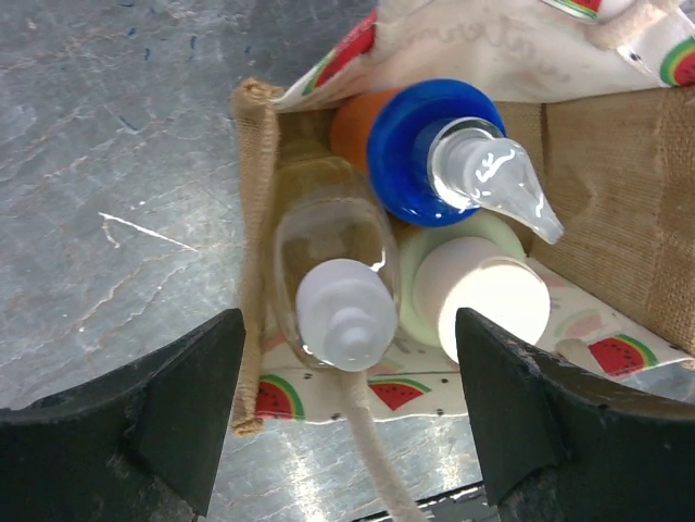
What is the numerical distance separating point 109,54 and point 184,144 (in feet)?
0.206

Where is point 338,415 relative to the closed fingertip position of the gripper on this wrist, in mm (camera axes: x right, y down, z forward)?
(-4, 46, 28)

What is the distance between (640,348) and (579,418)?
172mm

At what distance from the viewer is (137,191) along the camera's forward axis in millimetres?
274

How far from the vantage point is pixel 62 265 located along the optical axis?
0.281 metres

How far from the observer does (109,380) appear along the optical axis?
0.288 feet

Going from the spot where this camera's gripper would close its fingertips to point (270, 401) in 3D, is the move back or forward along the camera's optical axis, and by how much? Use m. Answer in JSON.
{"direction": "forward", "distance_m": 0.026}

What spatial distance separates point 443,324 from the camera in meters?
0.161

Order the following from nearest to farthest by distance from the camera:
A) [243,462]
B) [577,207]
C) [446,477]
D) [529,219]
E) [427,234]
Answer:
1. [529,219]
2. [427,234]
3. [577,207]
4. [243,462]
5. [446,477]

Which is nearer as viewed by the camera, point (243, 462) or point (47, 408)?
point (47, 408)

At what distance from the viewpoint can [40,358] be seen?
29.8 centimetres

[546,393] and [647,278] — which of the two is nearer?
[546,393]

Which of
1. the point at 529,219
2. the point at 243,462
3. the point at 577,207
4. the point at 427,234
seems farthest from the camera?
the point at 243,462

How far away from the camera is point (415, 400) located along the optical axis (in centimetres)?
19.0

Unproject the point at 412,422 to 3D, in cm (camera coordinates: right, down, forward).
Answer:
(5.1, 14.3, 37.3)

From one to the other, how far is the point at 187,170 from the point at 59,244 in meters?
0.098

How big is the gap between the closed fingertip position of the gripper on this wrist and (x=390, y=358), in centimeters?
7.6

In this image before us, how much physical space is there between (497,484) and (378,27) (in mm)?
137

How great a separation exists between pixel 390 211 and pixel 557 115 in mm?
180

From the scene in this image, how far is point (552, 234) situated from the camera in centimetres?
12.7

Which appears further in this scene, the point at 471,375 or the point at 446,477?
the point at 446,477

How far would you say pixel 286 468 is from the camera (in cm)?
36.6

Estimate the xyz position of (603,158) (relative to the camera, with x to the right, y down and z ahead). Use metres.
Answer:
(0.138, -0.057, 0.233)

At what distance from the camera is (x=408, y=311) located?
0.186 metres

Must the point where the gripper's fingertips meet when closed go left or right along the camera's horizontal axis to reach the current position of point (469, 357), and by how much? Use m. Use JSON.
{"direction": "right", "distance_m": 0.037}

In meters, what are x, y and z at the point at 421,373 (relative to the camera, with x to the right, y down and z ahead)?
(0.033, 0.055, 0.206)

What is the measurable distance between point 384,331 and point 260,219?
5.5 cm
